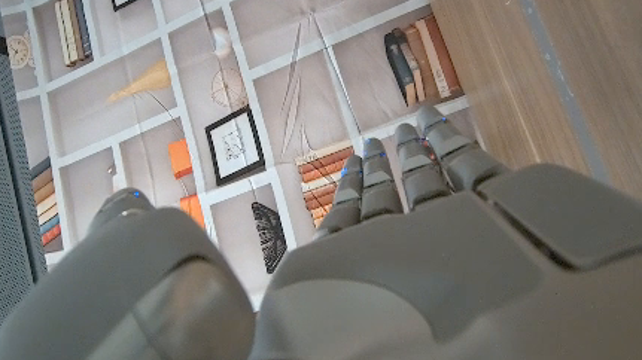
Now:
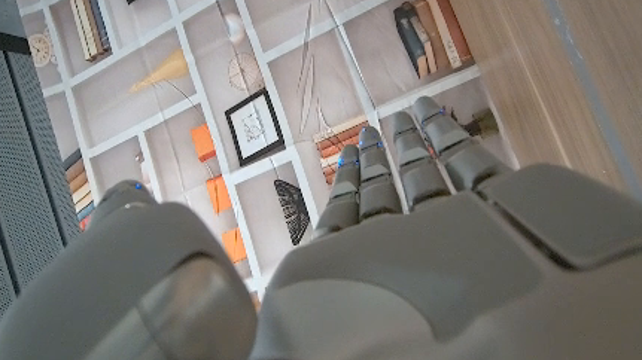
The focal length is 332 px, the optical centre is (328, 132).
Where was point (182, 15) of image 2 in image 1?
[168, 26]
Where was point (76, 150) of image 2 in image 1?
[46, 159]
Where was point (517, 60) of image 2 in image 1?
[506, 94]
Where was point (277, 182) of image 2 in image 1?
[255, 204]
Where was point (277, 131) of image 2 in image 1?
[258, 151]
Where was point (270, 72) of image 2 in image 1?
[255, 89]
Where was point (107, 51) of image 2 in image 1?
[89, 57]
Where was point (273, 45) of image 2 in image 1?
[260, 62]
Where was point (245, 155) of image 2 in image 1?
[223, 174]
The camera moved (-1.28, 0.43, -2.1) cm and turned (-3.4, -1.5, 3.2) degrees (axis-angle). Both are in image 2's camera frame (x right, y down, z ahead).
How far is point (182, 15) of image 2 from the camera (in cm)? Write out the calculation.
In image 1: (168, 26)
Lens distortion: small, but non-square pixels can throw off triangulation
Depth by eye ≈ 67.1 cm
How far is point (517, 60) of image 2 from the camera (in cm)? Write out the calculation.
In image 1: (506, 94)
Lens distortion: small
Corrected for the turn = (506, 94) rotated by (3.4, 1.5, -3.2) degrees = (516, 63)
Shift in y = 63 - 60 = 3 px, too small to triangulate
Depth by eye ≈ 38.2 cm
